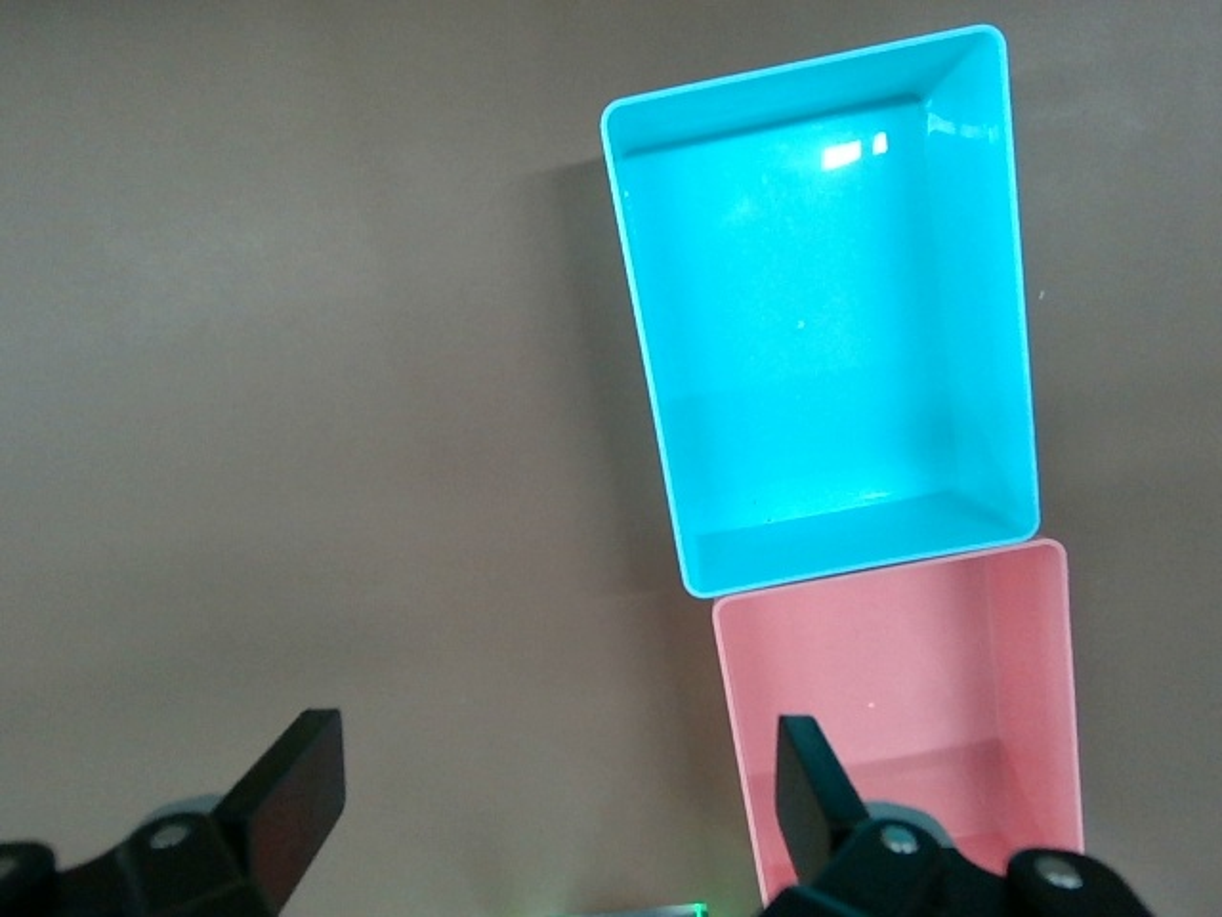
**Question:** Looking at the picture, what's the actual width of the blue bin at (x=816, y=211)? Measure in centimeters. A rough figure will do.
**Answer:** 26

